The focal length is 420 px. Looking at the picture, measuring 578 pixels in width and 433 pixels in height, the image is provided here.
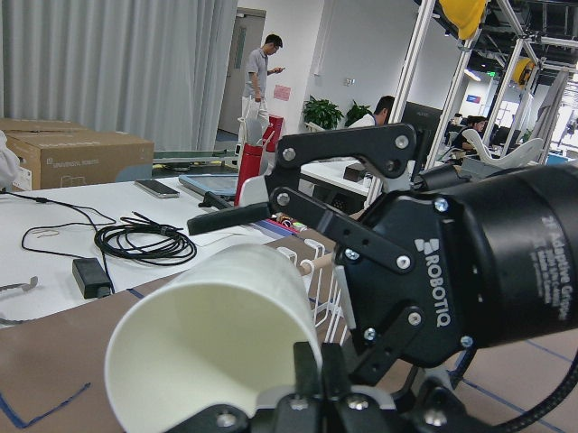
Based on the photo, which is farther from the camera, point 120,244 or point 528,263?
point 120,244

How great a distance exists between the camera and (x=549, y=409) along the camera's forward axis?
0.24m

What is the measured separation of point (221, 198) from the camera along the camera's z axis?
141.2cm

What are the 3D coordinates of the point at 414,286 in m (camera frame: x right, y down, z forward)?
(0.056, 0.031, 0.189)

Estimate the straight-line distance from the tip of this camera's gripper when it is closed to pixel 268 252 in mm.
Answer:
70

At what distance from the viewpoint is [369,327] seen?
192 mm

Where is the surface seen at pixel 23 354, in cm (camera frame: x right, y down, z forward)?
(-32.4, 16.5, 50.4)

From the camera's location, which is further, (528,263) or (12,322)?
(12,322)

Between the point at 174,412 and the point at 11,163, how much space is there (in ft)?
4.84

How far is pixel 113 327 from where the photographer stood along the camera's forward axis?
591 millimetres

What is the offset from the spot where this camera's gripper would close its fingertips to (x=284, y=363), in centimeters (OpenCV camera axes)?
(-1.6, 1.3, 4.4)

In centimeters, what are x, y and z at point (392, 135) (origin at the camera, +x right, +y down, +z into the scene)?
(4.4, -3.6, 18.2)

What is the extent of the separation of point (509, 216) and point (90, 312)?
597mm

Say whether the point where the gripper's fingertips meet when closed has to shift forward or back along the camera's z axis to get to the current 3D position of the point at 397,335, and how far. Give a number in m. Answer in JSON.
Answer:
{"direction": "forward", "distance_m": 0.026}

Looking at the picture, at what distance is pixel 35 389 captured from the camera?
1.511 feet

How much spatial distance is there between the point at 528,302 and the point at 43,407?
1.579 ft

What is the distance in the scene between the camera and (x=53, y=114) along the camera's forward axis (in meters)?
3.41

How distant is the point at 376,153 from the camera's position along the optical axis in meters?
0.18

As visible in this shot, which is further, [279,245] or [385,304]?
[279,245]

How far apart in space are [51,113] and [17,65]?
422mm

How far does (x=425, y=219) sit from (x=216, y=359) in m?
0.12

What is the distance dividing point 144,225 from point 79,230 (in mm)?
151

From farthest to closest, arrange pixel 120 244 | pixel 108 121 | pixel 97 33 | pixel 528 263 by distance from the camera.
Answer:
pixel 108 121
pixel 97 33
pixel 120 244
pixel 528 263

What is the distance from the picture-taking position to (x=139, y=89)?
155.27 inches

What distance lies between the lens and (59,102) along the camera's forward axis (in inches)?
134.63

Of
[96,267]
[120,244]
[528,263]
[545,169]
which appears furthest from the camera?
[120,244]

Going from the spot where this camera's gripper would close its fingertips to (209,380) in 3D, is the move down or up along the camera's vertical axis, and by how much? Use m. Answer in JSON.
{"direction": "down", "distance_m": 0.020}
